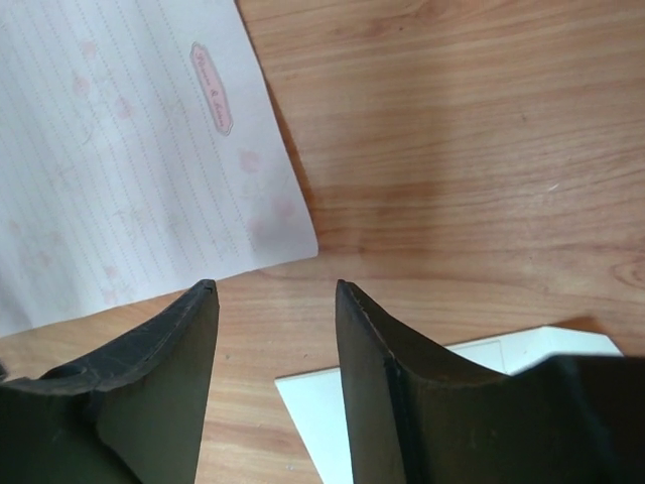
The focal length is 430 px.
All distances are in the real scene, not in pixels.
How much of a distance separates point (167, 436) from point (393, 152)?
11.1cm

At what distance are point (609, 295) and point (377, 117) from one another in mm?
95

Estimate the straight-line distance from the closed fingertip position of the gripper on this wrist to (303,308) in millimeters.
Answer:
35

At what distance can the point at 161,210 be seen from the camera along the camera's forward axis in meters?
0.179

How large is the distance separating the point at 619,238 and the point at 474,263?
4.2 centimetres

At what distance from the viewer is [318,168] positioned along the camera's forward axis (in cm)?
15.8

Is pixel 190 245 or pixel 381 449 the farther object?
pixel 190 245

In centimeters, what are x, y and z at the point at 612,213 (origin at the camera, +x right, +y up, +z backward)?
(8.8, 0.9, -14.2)

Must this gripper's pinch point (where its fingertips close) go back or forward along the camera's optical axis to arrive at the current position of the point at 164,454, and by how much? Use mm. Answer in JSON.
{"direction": "back", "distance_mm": 67}

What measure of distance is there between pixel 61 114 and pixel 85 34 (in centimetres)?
3.6

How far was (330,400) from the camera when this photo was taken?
191 mm

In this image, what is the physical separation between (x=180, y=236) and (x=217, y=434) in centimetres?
10.6

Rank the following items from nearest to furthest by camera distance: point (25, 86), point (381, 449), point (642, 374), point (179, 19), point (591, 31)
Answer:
point (642, 374)
point (381, 449)
point (591, 31)
point (179, 19)
point (25, 86)

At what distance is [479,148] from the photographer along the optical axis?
0.473 feet

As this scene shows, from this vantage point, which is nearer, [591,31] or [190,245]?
[591,31]

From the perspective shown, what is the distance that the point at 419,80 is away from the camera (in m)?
0.141

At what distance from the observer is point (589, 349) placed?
15.5 cm

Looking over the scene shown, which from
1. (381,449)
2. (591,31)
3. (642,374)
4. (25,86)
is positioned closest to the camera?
(642,374)

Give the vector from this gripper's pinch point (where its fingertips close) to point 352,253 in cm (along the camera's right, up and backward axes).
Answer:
(3.3, 1.3, -1.8)

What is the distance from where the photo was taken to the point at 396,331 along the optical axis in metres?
0.098

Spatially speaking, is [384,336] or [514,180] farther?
[514,180]

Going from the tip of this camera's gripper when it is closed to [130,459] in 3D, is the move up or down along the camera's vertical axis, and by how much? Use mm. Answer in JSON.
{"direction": "down", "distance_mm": 16}

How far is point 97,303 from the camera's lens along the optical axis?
0.205m

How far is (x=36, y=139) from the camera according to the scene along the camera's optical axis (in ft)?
0.595

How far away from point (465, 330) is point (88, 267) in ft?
0.559

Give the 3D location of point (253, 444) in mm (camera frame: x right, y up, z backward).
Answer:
(-35, -100, -211)

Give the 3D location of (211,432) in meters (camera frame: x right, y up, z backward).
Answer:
(-0.057, -0.097, -0.215)
